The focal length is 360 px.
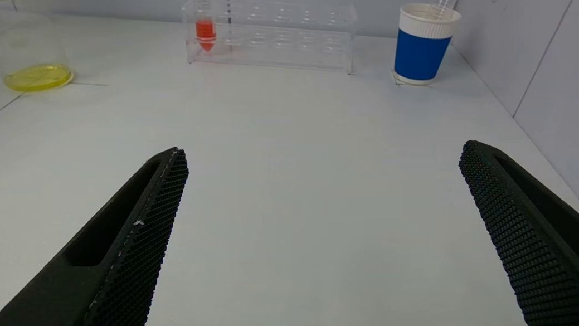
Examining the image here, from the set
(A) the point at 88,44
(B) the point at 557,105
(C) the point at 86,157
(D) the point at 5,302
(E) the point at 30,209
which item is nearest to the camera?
(D) the point at 5,302

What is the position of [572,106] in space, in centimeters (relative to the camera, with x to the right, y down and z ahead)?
(27.5, -5.5, 34.6)

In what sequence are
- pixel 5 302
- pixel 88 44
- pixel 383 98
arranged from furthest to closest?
pixel 88 44 > pixel 383 98 > pixel 5 302

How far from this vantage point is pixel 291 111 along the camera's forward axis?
429mm

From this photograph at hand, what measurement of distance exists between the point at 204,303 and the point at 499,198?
7.49 inches

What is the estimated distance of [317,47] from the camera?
52.9 cm

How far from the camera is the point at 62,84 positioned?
1.489ft

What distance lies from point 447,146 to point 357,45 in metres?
0.300

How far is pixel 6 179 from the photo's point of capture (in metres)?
0.314

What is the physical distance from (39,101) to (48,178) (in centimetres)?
15.6

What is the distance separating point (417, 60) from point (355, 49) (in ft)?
0.480

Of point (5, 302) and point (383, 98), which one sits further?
point (383, 98)

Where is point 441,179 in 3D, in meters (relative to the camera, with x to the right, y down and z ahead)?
(0.144, 0.016, 0.340)

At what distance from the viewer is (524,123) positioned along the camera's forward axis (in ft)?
1.380

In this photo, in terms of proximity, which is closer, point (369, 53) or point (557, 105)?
point (557, 105)

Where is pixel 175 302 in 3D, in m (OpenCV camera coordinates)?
(-0.073, 0.089, 0.229)

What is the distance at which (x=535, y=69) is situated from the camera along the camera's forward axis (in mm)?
406

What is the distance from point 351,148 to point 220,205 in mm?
150

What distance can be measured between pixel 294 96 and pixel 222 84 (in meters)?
0.096

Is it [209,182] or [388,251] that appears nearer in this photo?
[388,251]

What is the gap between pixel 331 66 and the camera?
53.1 cm

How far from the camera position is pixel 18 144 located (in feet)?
1.161

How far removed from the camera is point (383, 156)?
0.364 metres
